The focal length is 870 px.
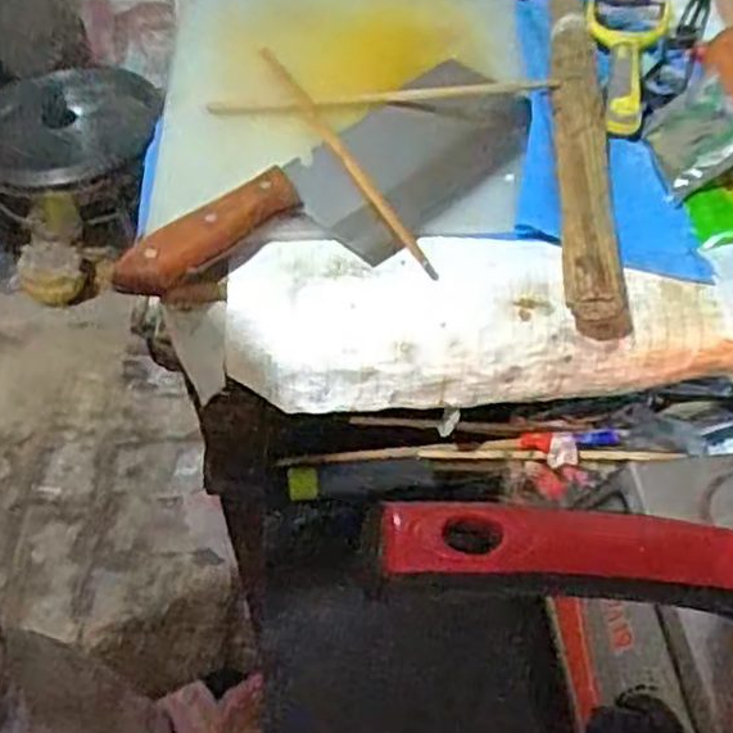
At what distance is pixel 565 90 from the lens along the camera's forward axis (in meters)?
0.580

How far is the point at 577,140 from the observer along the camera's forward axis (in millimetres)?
552

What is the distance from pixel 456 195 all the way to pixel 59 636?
3.424ft

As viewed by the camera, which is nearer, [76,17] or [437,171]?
[437,171]

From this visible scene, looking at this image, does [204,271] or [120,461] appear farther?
[120,461]

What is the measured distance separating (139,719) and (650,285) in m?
0.954

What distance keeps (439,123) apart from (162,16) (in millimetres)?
1323

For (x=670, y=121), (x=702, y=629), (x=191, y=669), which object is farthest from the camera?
(x=191, y=669)

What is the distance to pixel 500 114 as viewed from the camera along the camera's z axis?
1.936 ft

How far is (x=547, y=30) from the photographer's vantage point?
66.9 cm

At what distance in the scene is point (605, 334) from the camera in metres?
0.505

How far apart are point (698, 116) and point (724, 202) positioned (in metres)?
0.061

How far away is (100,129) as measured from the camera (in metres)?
1.748

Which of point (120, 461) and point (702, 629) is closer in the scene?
point (702, 629)

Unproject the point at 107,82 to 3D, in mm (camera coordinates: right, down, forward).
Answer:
(-514, -559, 1758)

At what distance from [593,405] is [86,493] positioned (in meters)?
1.110

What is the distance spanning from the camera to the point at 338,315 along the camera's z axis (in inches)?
20.32

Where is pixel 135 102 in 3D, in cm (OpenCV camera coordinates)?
(-45.5, -51.7, 174.4)

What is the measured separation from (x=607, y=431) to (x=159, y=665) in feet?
2.837

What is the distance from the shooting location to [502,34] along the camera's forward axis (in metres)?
0.701

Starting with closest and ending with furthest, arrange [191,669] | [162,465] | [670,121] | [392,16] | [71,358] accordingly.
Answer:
[670,121], [392,16], [191,669], [162,465], [71,358]

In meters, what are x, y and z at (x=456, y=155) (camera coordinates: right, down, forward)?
(0.059, -0.137, 0.582)

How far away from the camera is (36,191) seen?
166.3cm
